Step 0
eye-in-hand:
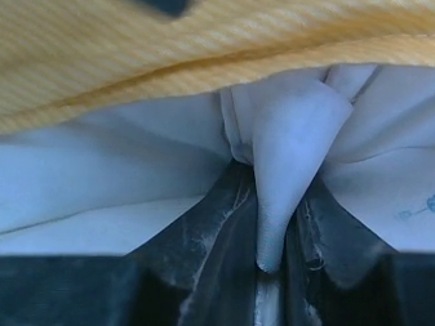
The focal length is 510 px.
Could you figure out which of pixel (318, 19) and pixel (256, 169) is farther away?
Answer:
pixel (256, 169)
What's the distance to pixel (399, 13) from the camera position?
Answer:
9.0 centimetres
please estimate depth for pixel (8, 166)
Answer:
12.8 centimetres
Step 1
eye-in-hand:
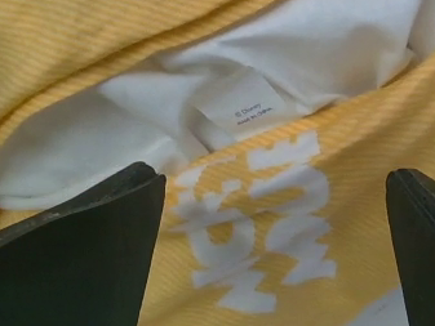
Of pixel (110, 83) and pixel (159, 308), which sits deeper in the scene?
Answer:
pixel (159, 308)
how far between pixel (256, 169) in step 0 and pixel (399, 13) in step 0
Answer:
4.7 centimetres
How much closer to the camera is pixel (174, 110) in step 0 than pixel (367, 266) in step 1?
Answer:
7.5 centimetres
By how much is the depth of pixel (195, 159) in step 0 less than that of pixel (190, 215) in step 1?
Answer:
5.0 centimetres
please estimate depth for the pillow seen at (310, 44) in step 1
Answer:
15.2 centimetres
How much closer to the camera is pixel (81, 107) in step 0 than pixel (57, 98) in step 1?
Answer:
4.6 centimetres
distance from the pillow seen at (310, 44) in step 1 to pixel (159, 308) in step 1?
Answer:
11.5 centimetres
